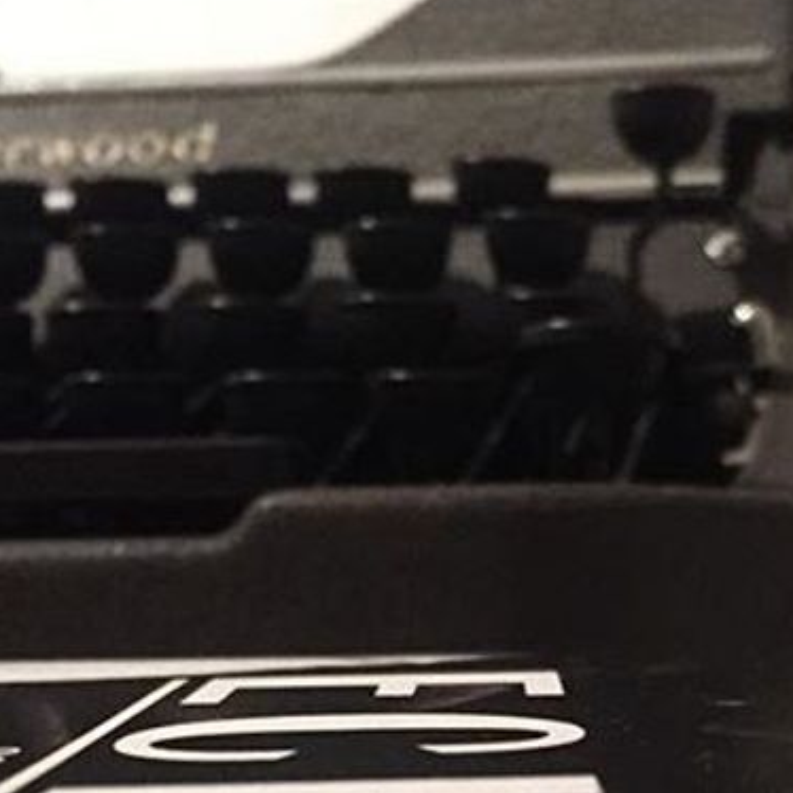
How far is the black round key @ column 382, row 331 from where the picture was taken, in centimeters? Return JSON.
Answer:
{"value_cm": 36.0}
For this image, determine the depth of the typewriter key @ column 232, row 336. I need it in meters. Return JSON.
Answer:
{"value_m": 0.364}
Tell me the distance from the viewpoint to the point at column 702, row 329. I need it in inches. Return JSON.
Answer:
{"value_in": 14.8}
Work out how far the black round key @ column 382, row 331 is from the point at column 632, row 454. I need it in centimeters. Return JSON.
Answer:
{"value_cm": 2.9}
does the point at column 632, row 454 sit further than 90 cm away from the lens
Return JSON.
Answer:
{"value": false}
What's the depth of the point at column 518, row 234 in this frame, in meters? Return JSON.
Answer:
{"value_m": 0.363}
